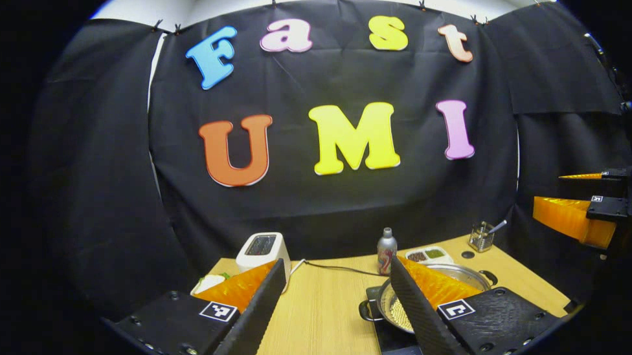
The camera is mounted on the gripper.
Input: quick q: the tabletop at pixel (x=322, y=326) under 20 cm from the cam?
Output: no
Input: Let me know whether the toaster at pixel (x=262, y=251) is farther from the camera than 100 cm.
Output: no
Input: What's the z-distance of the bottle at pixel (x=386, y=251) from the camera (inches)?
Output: Approximately 21.6 in.
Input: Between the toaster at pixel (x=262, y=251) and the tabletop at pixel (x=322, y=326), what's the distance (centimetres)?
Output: 29.3 cm or so.
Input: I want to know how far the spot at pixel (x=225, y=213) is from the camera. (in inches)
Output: Looks like 31.4 in.
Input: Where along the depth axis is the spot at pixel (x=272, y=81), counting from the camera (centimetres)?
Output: About 72.3 cm.
